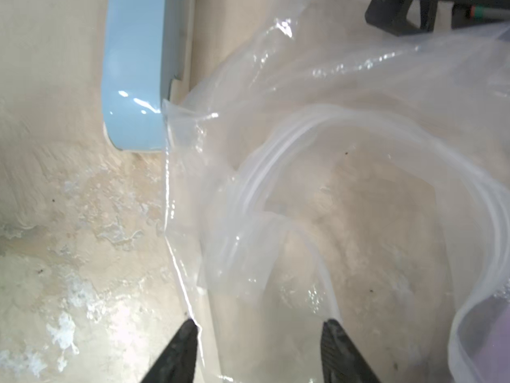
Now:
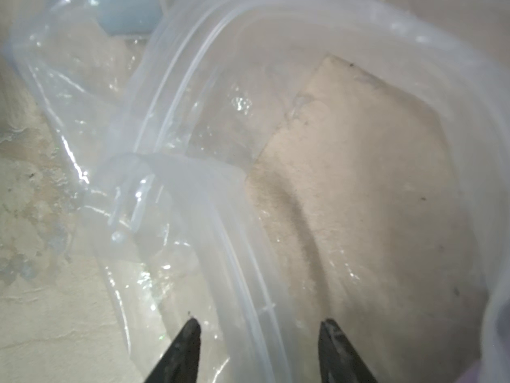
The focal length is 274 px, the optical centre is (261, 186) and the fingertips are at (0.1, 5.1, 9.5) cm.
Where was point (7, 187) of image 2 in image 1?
[16, 282]
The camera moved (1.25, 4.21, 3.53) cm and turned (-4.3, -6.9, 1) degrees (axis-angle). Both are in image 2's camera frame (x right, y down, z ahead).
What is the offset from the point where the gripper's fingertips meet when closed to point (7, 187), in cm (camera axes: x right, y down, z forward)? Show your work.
Same point in image 1: (16, 282)
Lens distortion: small
Without the rotation = (16, 282) rotated by (4.3, 6.9, -1) degrees = (76, 255)
Disparity in x = 76 − 7 = 69 px
Pixels from centre = 76 − 261 = -185 px
Depth = (focal length × move right − pixels from centre × move ahead) / disparity = (274 × 1.25 − (-185) × 3.53) / 69 = (342.5 − (-653.05)) / 69 = 995.55 / 69 = 14.4 cm
Right of the camera = (x − centre x) × depth / focal length = (7 − 261) × 14.4 / 274 = -13.3 cm
Down from the camera = (y − centre y) × depth / focal length = (187 − 186) × 14.4 / 274 = 0.1 cm
From the fingertips = (right, down, depth) − fingertips = (-13.3, 0.1, 14.4) − (0.1, 5.1, 9.5) = (-13.4, -5.0, 4.9) cm
If I closed now, would that point be between the fingertips? no
